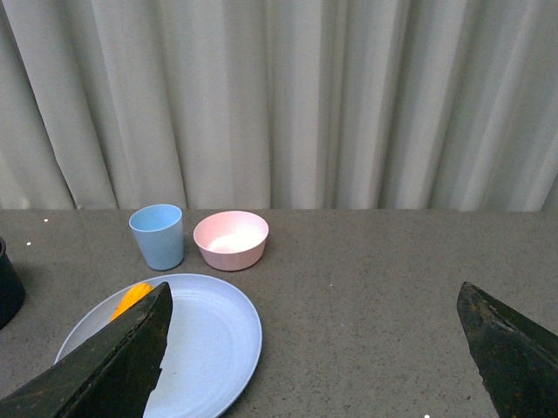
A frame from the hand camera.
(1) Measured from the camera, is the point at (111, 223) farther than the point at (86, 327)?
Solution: Yes
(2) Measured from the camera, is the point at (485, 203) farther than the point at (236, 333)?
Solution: Yes
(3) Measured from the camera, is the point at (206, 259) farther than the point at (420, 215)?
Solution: No
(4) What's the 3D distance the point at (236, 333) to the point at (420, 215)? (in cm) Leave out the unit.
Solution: 44.6
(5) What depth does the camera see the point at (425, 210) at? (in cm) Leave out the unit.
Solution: 70.4
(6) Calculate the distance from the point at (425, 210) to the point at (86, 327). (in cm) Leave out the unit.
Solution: 62.0
